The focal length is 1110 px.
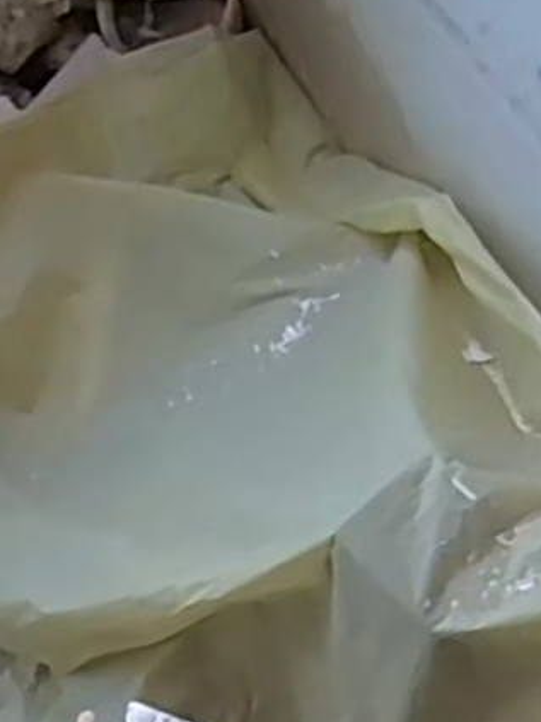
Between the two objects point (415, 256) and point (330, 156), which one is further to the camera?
point (330, 156)

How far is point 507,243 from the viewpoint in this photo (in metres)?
1.46

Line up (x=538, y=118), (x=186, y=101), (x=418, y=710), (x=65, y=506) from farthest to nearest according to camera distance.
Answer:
(x=186, y=101) → (x=65, y=506) → (x=538, y=118) → (x=418, y=710)

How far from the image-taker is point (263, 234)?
1615mm

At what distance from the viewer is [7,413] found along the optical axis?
5.229 ft

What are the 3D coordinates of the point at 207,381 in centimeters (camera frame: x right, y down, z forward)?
(-8.6, 2.9, 150.7)

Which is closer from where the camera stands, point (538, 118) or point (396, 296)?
point (538, 118)

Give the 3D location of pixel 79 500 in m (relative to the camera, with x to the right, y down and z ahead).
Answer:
(-0.249, 0.182, 1.429)

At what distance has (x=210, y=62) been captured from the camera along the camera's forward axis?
1.72 m

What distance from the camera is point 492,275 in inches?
50.66

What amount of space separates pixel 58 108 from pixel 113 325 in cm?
36.3

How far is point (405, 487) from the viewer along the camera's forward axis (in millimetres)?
1054

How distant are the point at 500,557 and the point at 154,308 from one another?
0.77 metres

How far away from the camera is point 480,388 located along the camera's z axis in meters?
1.35

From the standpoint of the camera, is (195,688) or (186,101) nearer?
(195,688)

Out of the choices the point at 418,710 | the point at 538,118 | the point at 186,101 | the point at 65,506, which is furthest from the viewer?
the point at 186,101

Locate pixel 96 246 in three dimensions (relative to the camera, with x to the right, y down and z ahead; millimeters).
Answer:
(-263, -170, 1703)

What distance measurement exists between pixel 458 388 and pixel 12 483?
1.978 ft

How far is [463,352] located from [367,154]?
0.47 m

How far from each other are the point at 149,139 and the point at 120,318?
294 mm

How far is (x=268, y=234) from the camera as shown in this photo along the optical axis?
5.286ft

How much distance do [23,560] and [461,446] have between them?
560 mm

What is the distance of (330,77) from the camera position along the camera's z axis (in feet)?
5.69
